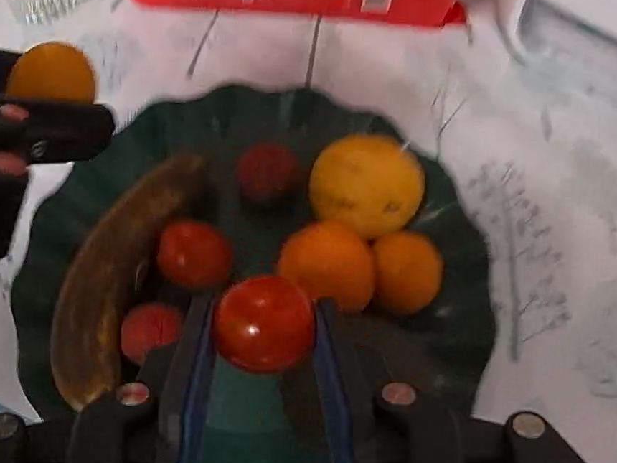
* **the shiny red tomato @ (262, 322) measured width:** 1.0 inches.
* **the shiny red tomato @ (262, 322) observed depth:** 4.1 inches.
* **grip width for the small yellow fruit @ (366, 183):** 2.1 inches.
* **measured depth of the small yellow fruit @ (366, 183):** 7.6 inches.
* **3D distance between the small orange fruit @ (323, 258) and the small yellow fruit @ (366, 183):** 1.6 inches.
